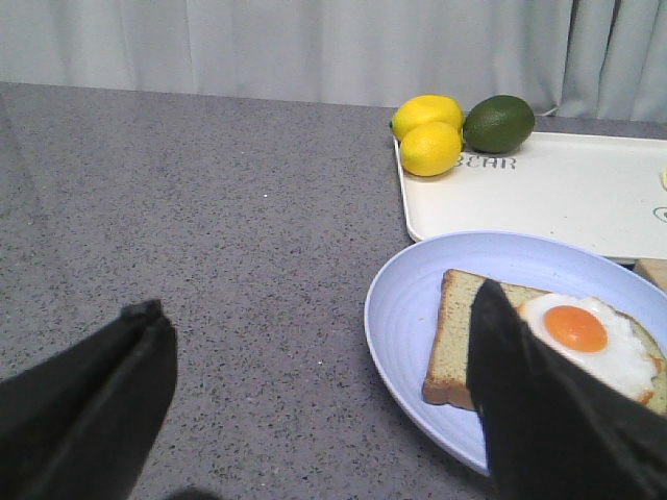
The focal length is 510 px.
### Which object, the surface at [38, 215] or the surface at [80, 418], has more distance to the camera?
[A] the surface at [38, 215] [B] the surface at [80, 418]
A

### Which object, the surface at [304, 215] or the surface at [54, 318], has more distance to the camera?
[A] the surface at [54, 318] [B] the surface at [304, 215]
B

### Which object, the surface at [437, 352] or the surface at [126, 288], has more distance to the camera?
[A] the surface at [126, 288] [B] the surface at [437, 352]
A

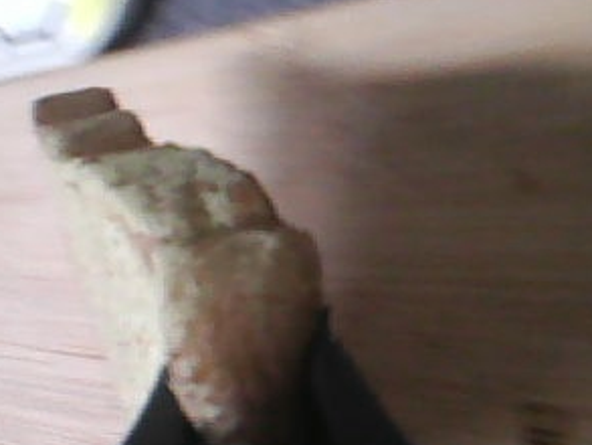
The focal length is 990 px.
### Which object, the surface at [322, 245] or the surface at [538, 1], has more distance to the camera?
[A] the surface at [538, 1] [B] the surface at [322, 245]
B

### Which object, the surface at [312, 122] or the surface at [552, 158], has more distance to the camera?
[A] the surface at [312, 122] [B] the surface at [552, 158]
A

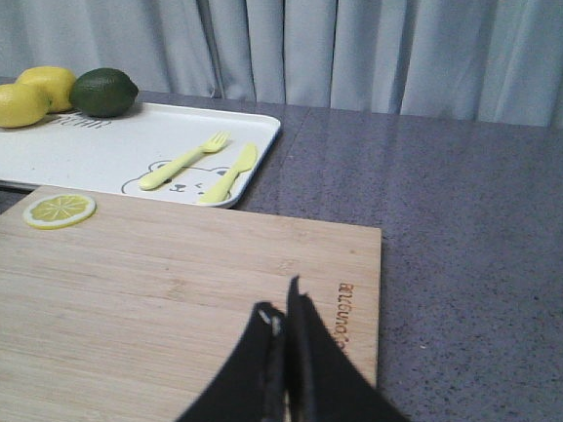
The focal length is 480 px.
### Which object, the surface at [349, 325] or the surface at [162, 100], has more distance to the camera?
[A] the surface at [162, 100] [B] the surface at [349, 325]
A

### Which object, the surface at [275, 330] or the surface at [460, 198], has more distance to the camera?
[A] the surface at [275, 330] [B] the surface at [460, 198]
B

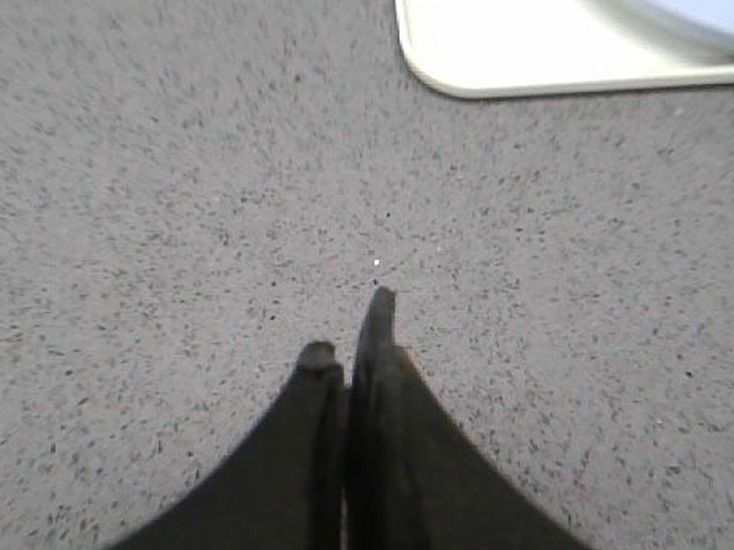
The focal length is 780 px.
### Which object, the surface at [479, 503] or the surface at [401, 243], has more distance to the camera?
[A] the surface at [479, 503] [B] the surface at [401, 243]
B

